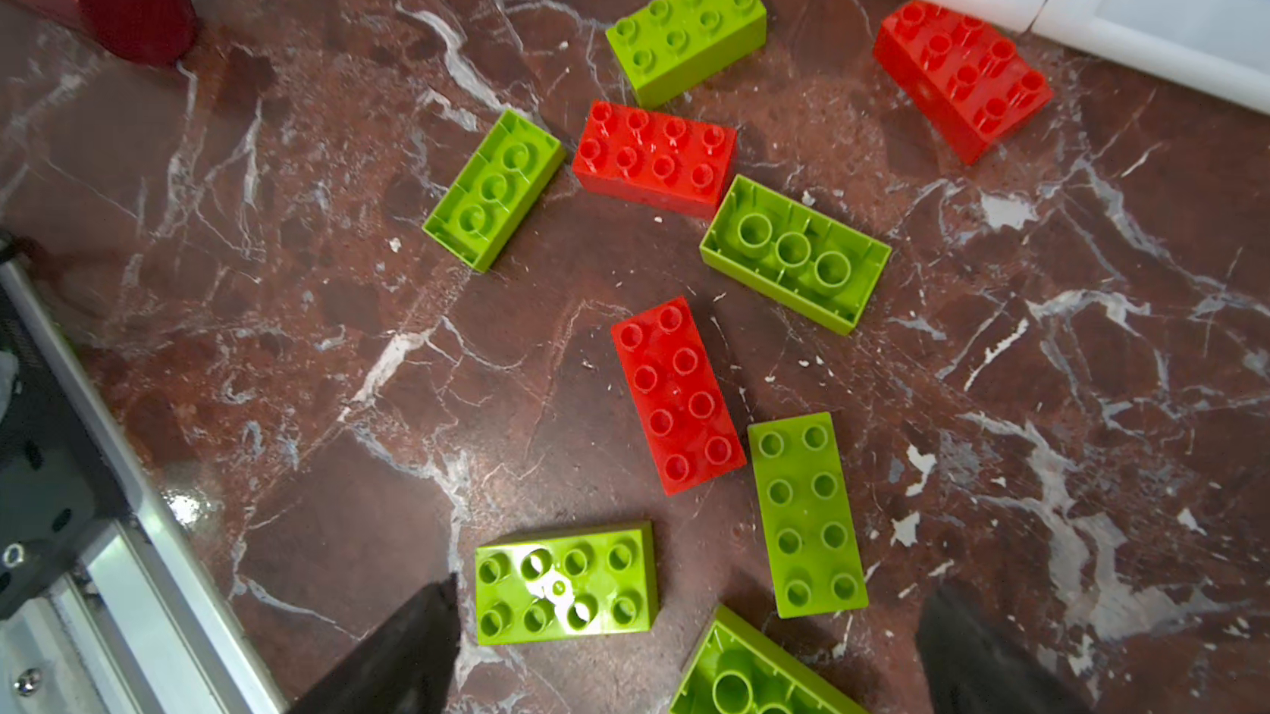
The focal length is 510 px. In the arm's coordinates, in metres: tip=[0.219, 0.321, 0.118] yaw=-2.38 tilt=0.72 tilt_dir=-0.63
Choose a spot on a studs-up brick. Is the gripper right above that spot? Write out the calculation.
Studs-up brick: pixel (566, 584)
Spot straight below the gripper: (718, 524)
Offset right in the image ≈ -0.053 m
Offset up in the image ≈ -0.016 m
Image right, in the arm's axes = (cos(yaw), sin(yaw)) = (cos(-2.38), sin(-2.38)) = (-0.724, -0.690)
Image up, in the arm's axes = (-sin(yaw), cos(yaw)) = (0.690, -0.724)
Move = offset right × image right + offset up × image up = -0.053 × (-0.724, -0.690) + (-0.016) × (0.690, -0.724) = (0.027, 0.048) m
Goal = tip + move = (0.219, 0.321) + (0.027, 0.048) = (0.246, 0.369) m
Length of the move = √(0.027² + 0.048²) = 0.055 m
Lined up (within 0.02 m)? 0.055 ≥ 0.02, so no
